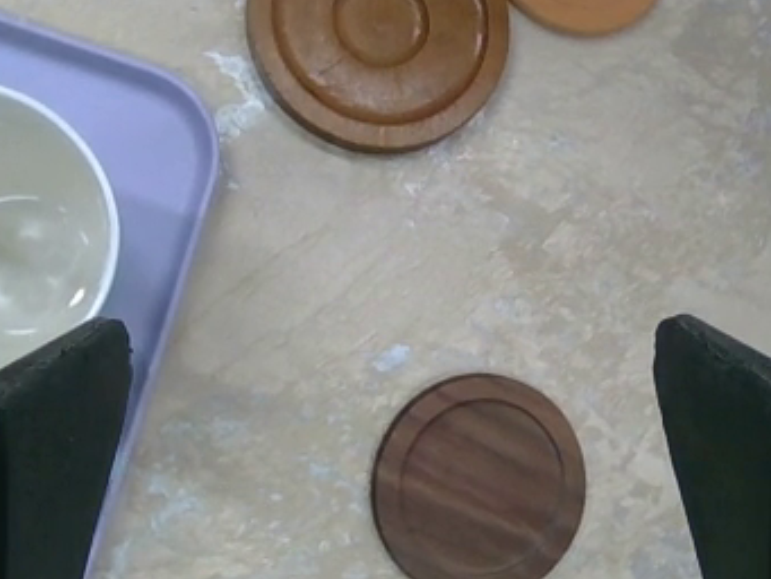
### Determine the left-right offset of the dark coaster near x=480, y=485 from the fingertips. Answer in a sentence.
It comes to 35 millimeters right.

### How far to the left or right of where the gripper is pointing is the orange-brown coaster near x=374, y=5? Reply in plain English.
8 millimeters left to line up with the orange-brown coaster near x=374, y=5.

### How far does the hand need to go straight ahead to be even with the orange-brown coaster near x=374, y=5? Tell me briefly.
224 millimeters more.

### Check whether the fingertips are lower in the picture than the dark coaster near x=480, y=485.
No.

